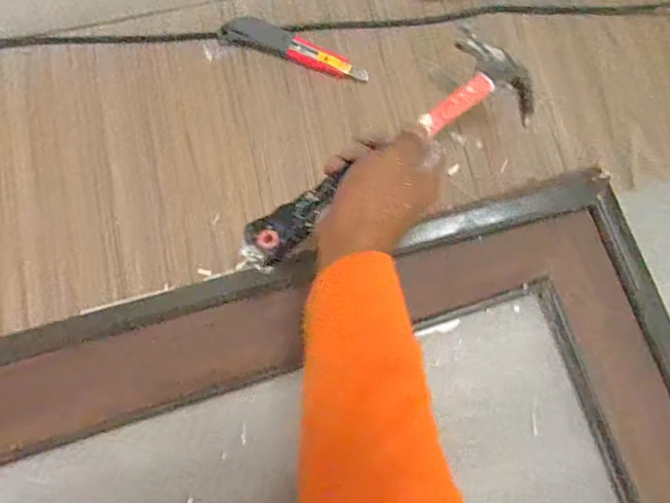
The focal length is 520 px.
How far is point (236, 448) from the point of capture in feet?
1.559

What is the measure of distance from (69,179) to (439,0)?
0.423m

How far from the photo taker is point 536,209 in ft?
1.556

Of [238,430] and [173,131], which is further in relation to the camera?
[173,131]

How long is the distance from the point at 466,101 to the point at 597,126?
0.184m

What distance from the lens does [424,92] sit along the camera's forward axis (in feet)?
1.718

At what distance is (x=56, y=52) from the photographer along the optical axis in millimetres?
551

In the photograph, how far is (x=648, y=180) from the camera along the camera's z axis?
0.500 m

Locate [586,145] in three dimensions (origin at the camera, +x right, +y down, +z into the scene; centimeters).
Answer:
(25.6, -10.8, 51.2)

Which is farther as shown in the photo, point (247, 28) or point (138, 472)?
point (247, 28)

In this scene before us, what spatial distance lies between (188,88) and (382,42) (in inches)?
8.14

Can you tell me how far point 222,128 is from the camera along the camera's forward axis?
52.4 cm

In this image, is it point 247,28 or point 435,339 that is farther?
point 247,28

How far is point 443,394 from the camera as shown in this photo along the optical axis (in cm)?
47.8

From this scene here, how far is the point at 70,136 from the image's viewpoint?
1.766 feet

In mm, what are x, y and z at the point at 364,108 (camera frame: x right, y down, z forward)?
(31, -146, 524)

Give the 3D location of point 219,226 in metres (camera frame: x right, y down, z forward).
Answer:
(-0.111, -0.025, 0.510)

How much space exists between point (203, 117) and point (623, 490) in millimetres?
516

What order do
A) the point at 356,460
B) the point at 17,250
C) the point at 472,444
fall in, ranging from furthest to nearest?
the point at 17,250, the point at 472,444, the point at 356,460

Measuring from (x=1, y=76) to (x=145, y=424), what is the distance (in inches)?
15.09

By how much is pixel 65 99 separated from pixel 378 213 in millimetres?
392

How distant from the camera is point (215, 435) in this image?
1.574ft

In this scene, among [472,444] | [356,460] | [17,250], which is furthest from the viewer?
[17,250]
